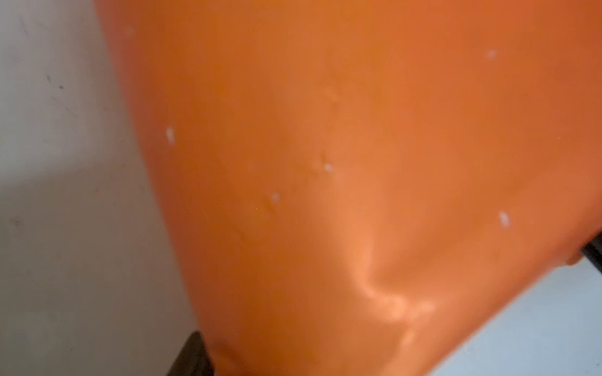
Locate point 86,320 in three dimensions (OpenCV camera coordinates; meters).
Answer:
(-0.062, 0.036, 0.104)

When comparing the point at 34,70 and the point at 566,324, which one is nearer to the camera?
the point at 34,70

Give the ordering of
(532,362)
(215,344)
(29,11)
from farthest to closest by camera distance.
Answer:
(532,362) → (29,11) → (215,344)

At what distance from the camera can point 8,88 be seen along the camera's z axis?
89 millimetres

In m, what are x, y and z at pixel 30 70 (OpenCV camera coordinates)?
(-0.075, -0.030, 0.091)

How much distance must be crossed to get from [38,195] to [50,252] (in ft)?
0.050

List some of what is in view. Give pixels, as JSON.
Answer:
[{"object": "paper", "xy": [370, 106]}]

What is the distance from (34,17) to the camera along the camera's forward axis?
91mm

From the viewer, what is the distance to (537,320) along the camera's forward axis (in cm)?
20.1

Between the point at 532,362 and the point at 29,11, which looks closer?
the point at 29,11

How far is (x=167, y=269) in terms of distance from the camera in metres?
0.114

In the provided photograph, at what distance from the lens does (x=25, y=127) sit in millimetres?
92

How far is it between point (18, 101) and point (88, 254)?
0.144 ft

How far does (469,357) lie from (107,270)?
0.520ft

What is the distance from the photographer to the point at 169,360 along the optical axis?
11.7 cm

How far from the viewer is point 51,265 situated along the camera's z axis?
9.8 centimetres

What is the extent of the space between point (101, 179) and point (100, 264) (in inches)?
0.91

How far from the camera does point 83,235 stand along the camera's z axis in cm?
10.1
